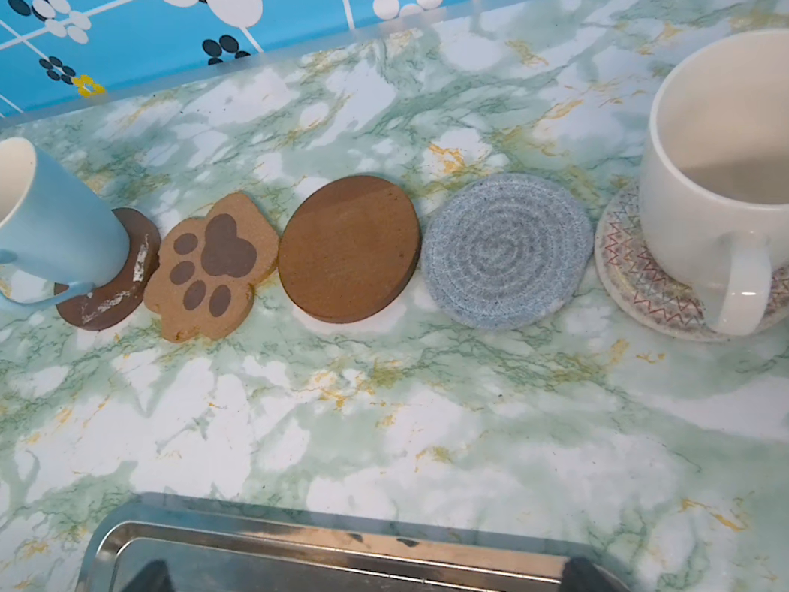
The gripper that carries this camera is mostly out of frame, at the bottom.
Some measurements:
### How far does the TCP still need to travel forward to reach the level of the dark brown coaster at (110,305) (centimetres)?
roughly 32 centimetres

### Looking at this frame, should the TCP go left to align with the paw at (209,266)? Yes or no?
yes

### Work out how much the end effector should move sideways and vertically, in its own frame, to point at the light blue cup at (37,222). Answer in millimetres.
left: 230 millimetres / down: 27 millimetres

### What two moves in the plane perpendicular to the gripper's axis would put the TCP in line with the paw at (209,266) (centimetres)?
left: 12 centimetres / down: 7 centimetres

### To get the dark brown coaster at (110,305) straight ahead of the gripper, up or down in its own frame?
down

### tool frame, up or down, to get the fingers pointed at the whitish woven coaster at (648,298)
down

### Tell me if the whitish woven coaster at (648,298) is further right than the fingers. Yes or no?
yes

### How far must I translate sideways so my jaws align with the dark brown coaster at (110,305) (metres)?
left: 0.21 metres

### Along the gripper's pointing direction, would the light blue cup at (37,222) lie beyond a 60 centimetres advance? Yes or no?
no

